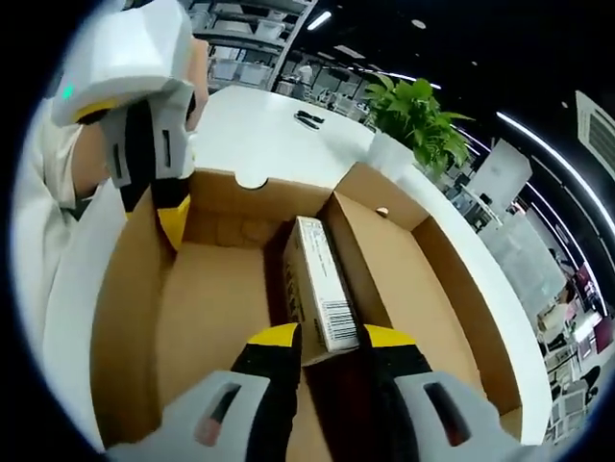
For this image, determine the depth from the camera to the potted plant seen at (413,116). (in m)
I'd say 0.439 m.

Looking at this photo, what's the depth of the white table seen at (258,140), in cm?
Estimated at 44.1 cm.

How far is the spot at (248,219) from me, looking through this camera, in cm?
The camera is 18.0 cm from the spot at (248,219).

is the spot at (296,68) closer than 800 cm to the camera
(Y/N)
Y

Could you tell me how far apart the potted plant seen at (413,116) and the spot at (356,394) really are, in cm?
About 58.2 cm apart.

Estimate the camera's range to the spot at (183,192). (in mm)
About 120 mm from the camera.

